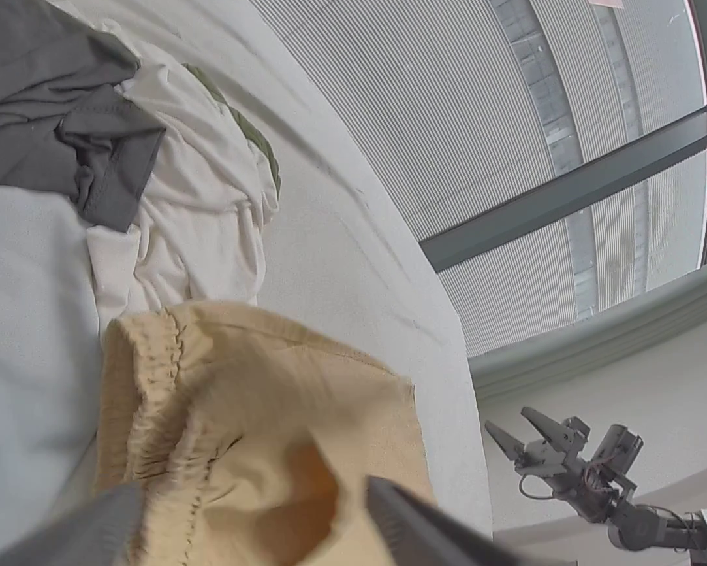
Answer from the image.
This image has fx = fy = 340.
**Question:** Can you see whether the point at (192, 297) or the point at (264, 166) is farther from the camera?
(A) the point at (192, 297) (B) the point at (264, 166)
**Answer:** (B)

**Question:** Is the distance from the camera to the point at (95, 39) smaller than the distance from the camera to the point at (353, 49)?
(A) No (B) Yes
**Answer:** (B)

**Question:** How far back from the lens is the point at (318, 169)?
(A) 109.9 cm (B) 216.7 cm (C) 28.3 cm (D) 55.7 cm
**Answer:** (D)

